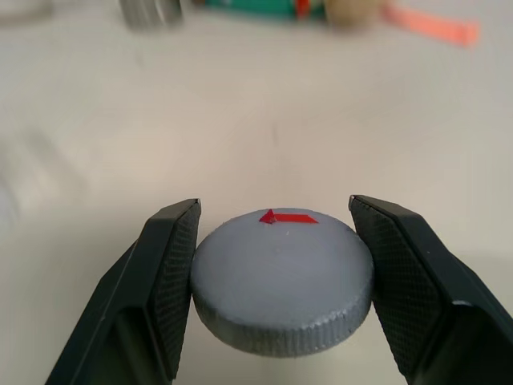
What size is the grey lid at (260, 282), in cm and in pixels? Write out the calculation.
True span: about 4.3 cm
Edges: (191, 282), (372, 282)
Span in the image = 372 - 191 = 181 px
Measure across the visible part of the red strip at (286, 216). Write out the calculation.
True span: about 1.4 cm
Edges: (262, 216), (310, 216)
Span in the image = 310 - 262 = 48 px
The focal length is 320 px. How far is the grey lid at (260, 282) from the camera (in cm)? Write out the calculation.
Distance = focal length * true span / span in the image = 320 * 4.3 / 181 = 7.6 cm
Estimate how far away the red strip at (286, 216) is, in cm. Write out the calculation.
Distance = focal length * true span / span in the image = 320 * 1.4 / 48 = 9.3 cm
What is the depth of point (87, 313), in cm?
5.9
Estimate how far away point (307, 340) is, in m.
0.063
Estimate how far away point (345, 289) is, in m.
0.070
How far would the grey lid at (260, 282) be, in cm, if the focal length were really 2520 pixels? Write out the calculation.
Distance = focal length * true span / span in the image = 2520 * 4.3 / 181 = 59.9 cm
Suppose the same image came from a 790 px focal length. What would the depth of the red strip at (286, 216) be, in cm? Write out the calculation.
Distance = focal length * true span / span in the image = 790 * 1.4 / 48 = 23.0 cm
